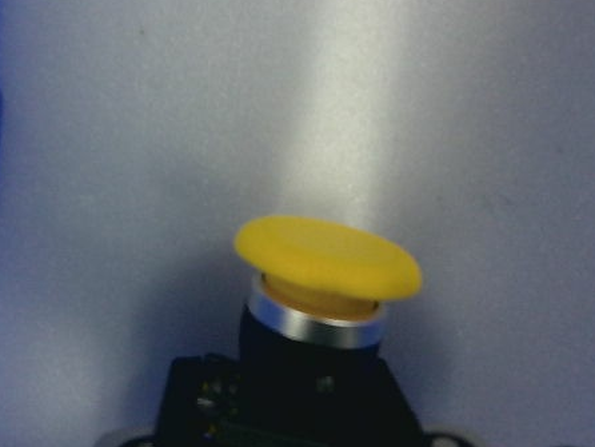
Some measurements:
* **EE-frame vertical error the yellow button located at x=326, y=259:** Up by 41 millimeters.
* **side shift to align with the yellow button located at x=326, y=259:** Right by 9 millimeters.
